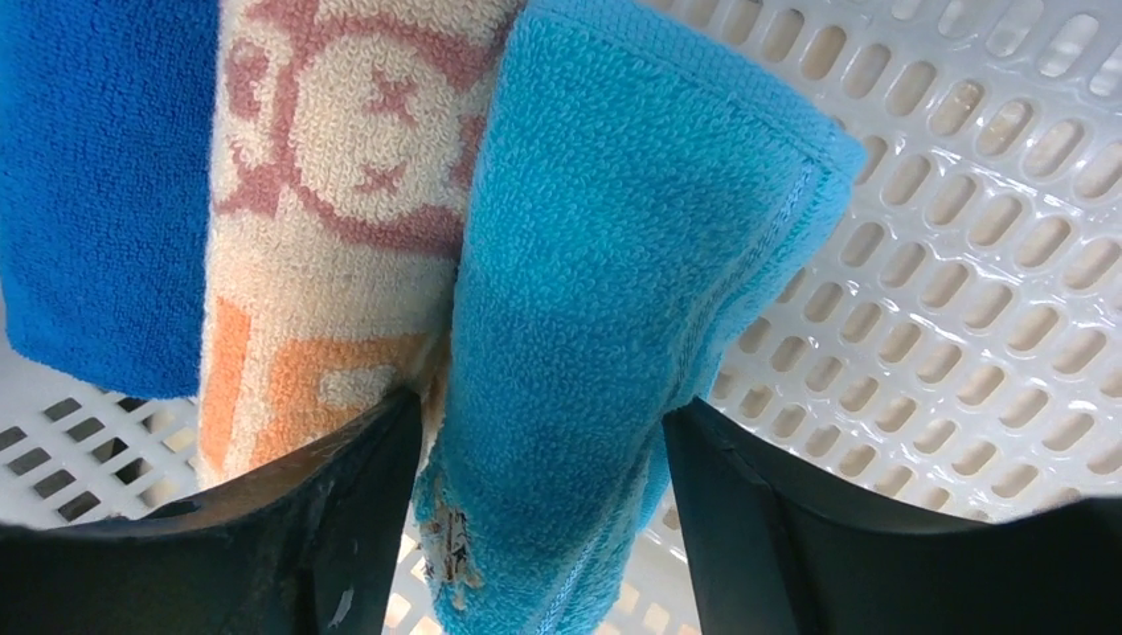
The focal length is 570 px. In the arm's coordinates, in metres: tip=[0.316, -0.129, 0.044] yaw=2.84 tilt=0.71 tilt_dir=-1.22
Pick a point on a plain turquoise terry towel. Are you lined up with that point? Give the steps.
Plain turquoise terry towel: at (622, 265)
Going straight down, the gripper lands at: (546, 400)
Gap right in the picture ≈ 0.032 m
Gap up in the picture ≈ 0.046 m
Picture right, in the arm's axes = (cos(yaw), sin(yaw)) = (cos(2.84), sin(2.84)) = (-0.955, 0.297)
Picture up, in the arm's axes = (-sin(yaw), cos(yaw)) = (-0.297, -0.955)
Move = gap right × picture right + gap up × picture up = 0.032 × (-0.955, 0.297) + 0.046 × (-0.297, -0.955) = (-0.044, -0.034) m
Target = tip + move = (0.316, -0.129) + (-0.044, -0.034) = (0.272, -0.163) m
Length of the move = √((-0.044)² + (-0.034)²) = 0.056 m
Lined up (within 0.02 m)? 0.056 ≥ 0.02, so no
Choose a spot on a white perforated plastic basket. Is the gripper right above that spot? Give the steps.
White perforated plastic basket: at (953, 304)
Going straight down, the gripper lands at: (546, 400)
Gap right in the picture ≈ 0.087 m
Gap up in the picture ≈ 0.031 m
Picture right, in the arm's axes = (cos(yaw), sin(yaw)) = (cos(2.84), sin(2.84)) = (-0.955, 0.297)
Picture up, in the arm's axes = (-sin(yaw), cos(yaw)) = (-0.297, -0.955)
Move = gap right × picture right + gap up × picture up = 0.087 × (-0.955, 0.297) + 0.031 × (-0.297, -0.955) = (-0.092, -0.004) m
Target = tip + move = (0.316, -0.129) + (-0.092, -0.004) = (0.224, -0.133) m
Length of the move = √((-0.092)² + (-0.004)²) = 0.092 m
Lined up (within 0.02 m)? 0.092 ≥ 0.02, so no
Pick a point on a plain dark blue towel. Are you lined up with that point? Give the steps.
Plain dark blue towel: at (93, 184)
Going straight down, the gripper lands at: (546, 400)
Gap right in the picture ≈ -0.085 m
Gap up in the picture ≈ 0.055 m
Picture right, in the arm's axes = (cos(yaw), sin(yaw)) = (cos(2.84), sin(2.84)) = (-0.955, 0.297)
Picture up, in the arm's axes = (-sin(yaw), cos(yaw)) = (-0.297, -0.955)
Move = gap right × picture right + gap up × picture up = -0.085 × (-0.955, 0.297) + 0.055 × (-0.297, -0.955) = (0.065, -0.078) m
Target = tip + move = (0.316, -0.129) + (0.065, -0.078) = (0.381, -0.207) m
Length of the move = √(0.065² + (-0.078)²) = 0.102 m
Lined up (within 0.02 m)? 0.102 ≥ 0.02, so no
